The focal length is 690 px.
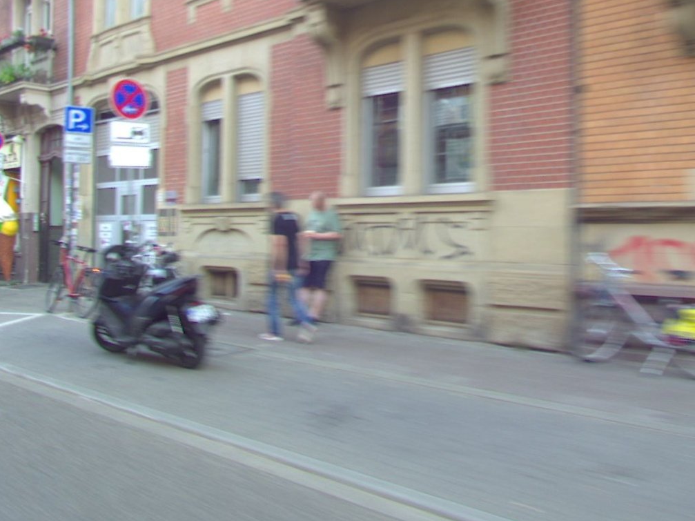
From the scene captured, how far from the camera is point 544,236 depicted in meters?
7.41

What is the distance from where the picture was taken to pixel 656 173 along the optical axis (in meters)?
6.55

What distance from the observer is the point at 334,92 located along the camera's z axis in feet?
31.3

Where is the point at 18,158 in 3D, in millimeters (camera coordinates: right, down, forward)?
(-8026, -2468, 17396)

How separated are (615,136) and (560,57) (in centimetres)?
108

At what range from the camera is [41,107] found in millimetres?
16096

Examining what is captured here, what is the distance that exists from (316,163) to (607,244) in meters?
4.47

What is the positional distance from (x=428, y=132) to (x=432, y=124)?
0.37ft

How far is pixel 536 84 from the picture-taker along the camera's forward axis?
741 centimetres

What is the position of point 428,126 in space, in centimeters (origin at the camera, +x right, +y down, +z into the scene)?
(105, -168, 870)

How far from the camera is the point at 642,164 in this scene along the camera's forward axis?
6.65 metres

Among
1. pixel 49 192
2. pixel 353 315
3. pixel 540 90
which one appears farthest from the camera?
pixel 49 192

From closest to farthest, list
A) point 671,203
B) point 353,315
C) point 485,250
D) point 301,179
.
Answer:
point 671,203, point 485,250, point 353,315, point 301,179

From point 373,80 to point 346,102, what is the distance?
49 centimetres

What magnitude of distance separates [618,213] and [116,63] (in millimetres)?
10822

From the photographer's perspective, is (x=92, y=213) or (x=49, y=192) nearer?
(x=92, y=213)

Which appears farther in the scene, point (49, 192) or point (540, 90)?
point (49, 192)

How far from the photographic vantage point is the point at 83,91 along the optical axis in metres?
15.2

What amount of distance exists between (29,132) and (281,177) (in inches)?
365

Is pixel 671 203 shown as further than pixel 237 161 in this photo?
No

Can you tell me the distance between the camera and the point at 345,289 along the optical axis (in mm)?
9445

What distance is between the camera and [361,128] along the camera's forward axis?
9458mm

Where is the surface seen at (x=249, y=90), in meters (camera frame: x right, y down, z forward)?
(-1.61, -2.76, 11.45)
